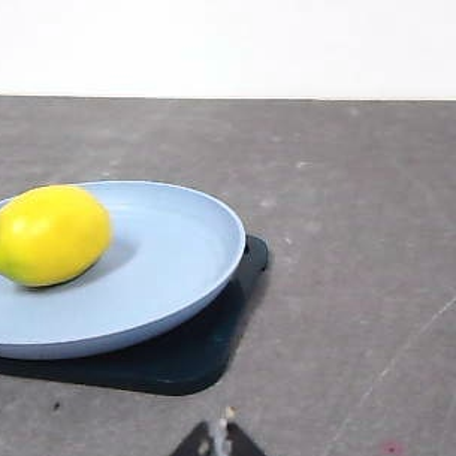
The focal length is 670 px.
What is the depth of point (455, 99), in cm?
71.5
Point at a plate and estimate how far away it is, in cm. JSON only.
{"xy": [169, 259], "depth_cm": 42.3}
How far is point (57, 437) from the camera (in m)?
0.313
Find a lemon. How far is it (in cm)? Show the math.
Position in the image: (50, 232)
Endpoints: (47, 187), (47, 284)
Span in the image = 284 - 187 = 97 px
Actual span ~ 5.7 cm
Distance = focal length * actual span / span in the image = 670 * 5.7 / 97 = 39.4 cm
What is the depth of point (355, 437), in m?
0.304
